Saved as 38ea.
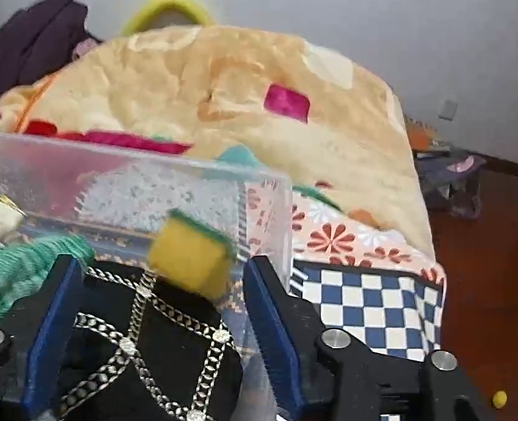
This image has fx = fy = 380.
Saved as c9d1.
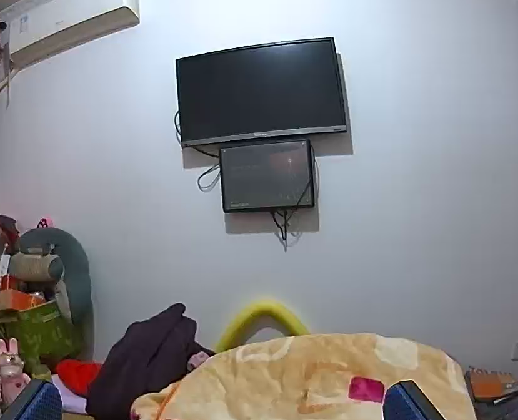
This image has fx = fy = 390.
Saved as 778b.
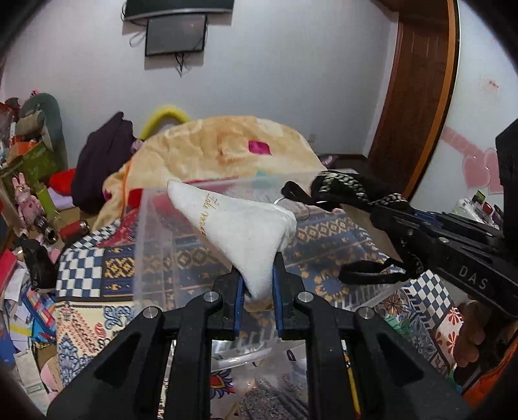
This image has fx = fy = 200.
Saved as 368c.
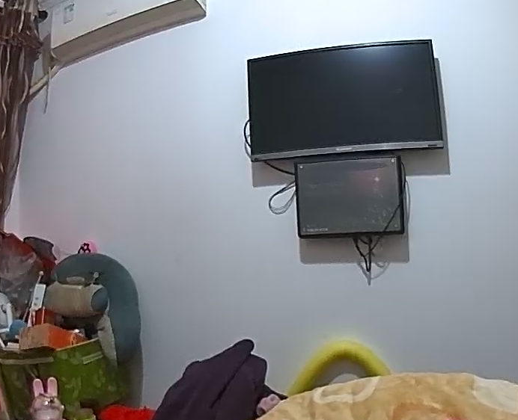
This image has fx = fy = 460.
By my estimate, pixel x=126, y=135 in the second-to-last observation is 25in from the camera.
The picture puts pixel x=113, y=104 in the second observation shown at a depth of 73in.
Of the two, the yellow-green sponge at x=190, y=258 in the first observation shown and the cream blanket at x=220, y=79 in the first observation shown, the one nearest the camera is the yellow-green sponge.
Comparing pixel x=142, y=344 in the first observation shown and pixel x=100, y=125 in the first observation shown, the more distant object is pixel x=100, y=125 in the first observation shown.
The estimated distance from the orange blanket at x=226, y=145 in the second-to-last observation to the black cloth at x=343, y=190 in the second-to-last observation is 23in.
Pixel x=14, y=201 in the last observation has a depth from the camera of 90in.
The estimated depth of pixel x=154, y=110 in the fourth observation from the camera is 81in.
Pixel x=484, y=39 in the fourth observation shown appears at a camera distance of 64in.
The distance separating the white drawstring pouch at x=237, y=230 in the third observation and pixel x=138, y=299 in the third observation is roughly 3in.
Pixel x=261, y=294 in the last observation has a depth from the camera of 72in.
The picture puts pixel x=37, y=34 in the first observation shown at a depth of 27in.
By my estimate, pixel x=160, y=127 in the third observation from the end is 71in from the camera.
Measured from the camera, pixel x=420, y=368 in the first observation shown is 3in away.
